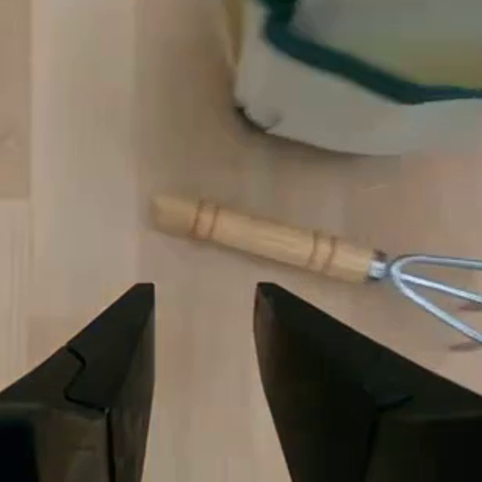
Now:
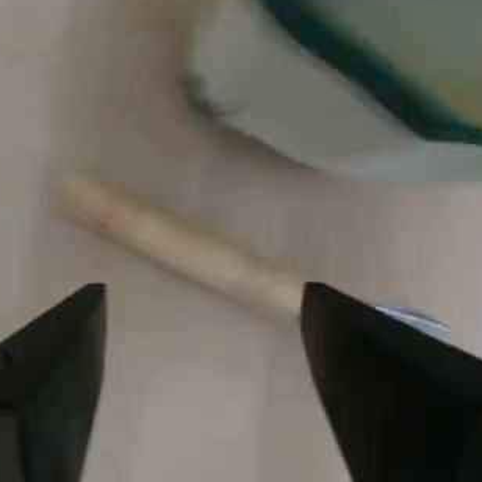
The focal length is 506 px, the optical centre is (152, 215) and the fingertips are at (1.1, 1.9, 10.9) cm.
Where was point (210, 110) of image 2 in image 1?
[258, 126]
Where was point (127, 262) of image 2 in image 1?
[217, 255]
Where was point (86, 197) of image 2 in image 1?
[175, 211]
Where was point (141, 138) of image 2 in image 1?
[209, 158]
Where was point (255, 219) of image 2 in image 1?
[313, 203]
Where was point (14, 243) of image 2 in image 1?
[128, 256]
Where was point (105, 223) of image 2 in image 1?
[193, 228]
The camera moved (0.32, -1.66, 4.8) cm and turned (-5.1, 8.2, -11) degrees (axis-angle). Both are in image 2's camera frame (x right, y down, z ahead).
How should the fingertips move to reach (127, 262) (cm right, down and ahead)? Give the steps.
Same point in image 1: (217, 255)
Lens distortion: small
Corrected for the turn = (217, 255) rotated by (5.1, -8.2, 11) degrees = (140, 215)
Disparity in y = 215 − 262 = -47 px
Pixels from centre = 215 − 215 = 0 px
Depth = (focal length × move down − pixels from centre × move ahead) / disparity = (506 × (-1.66) − 0 × 4.8) / (-47) = (-839.96 − 0) / (-47) = -839.96 / (-47) = 17.9 cm
Right of the camera = (x − centre x) × depth / focal length = (127 − 152) × 17.9 / 506 = -0.9 cm
Down from the camera = (y − centre y) × depth / focal length = (262 − 215) × 17.9 / 506 = 1.7 cm
From the fingertips = (right, down, depth) − fingertips = (-0.9, 1.7, 17.9) − (1.1, 1.9, 10.9) = (-2.0, -0.2, 7.0) cm
Would closing now pinch that exact spot? no
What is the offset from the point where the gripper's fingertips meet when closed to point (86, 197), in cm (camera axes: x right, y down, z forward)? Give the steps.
Same point in image 1: (175, 211)
Lens distortion: small
Corrected for the turn = (175, 211) rotated by (5.1, -8.2, 11) degrees = (107, 163)
Disparity in y = 163 − 197 = -34 px
Pixels from centre = 163 − 215 = -52 px
Depth = (focal length × move down − pixels from centre × move ahead) / disparity = (506 × (-1.66) − (-52) × 4.8) / (-34) = (-839.96 − (-249.6)) / (-34) = -590.36 / (-34) = 17.4 cm
Right of the camera = (x − centre x) × depth / focal length = (86 − 152) × 17.4 / 506 = -2.3 cm
Down from the camera = (y − centre y) × depth / focal length = (197 − 215) × 17.4 / 506 = -0.6 cm
From the fingertips = (right, down, depth) − fingertips = (-2.3, -0.6, 17.4) − (1.1, 1.9, 10.9) = (-3.4, -2.5, 6.5) cm
Would closing now pinch that exact spot? no
